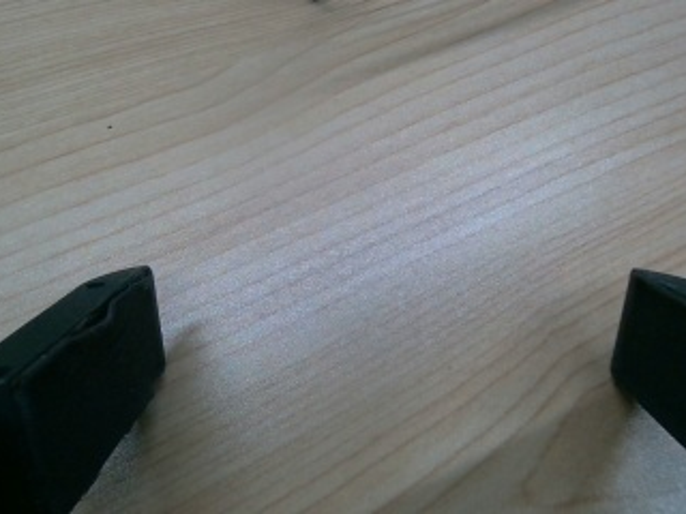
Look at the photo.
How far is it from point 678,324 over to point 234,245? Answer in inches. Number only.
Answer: 3.4
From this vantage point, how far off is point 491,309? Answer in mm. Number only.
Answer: 104
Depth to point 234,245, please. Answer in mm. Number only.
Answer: 110
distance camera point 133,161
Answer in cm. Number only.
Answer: 12.0
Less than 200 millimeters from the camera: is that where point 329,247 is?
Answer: Yes
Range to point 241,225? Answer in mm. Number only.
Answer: 112
